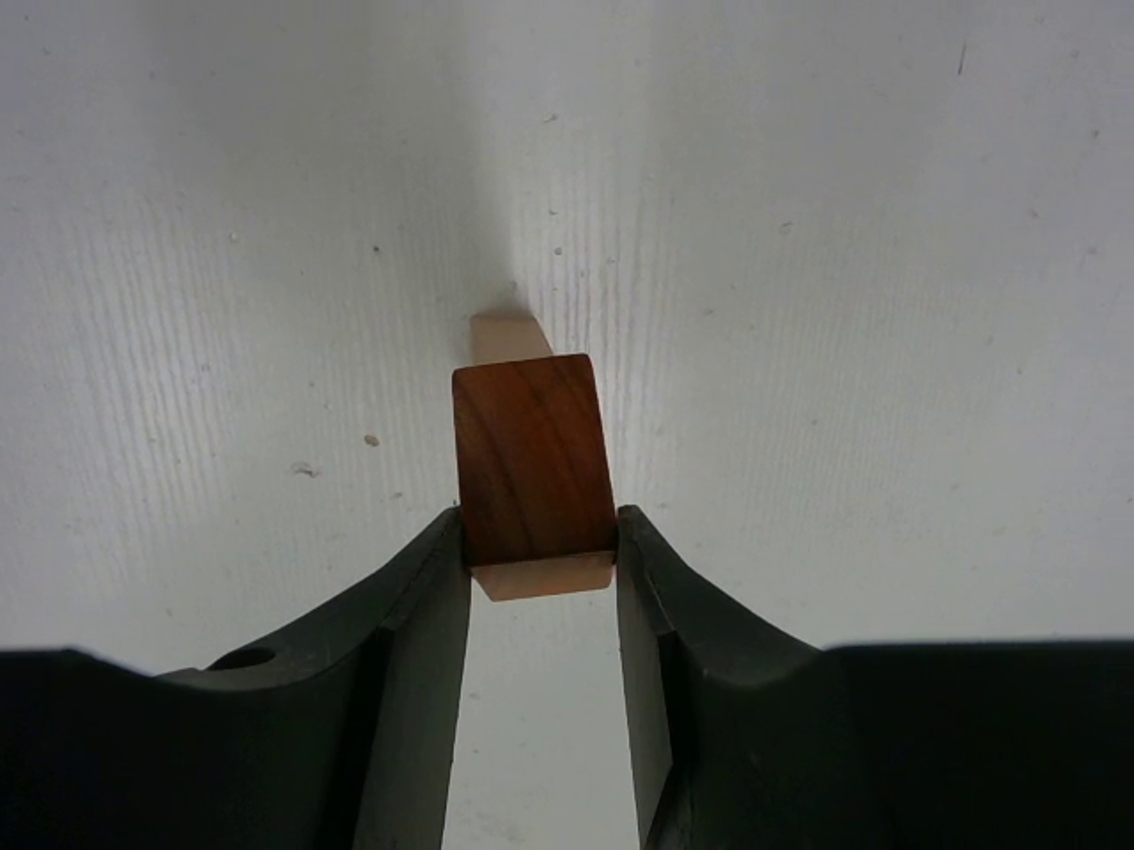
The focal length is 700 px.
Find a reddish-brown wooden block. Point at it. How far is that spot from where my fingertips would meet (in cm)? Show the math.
Where the fingertips would meet: at (545, 520), depth ≈ 14.9 cm
Reddish-brown wooden block: at (534, 473), depth ≈ 14.4 cm
Ahead = object depth - fingertip depth = 14.4 - 14.9 = -0.5 cm
Right of the fingertips ≈ -0.2 cm
Down from the fingertips ≈ -1.0 cm
Distance = sqrt(ahead^2 + right^2 + down^2) = sqrt((-0.5)^2 + (-0.2)^2 + (-1.0)^2) = 1.1 cm
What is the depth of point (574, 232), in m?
0.247
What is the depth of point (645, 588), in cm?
9.8
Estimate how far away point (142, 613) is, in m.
0.276
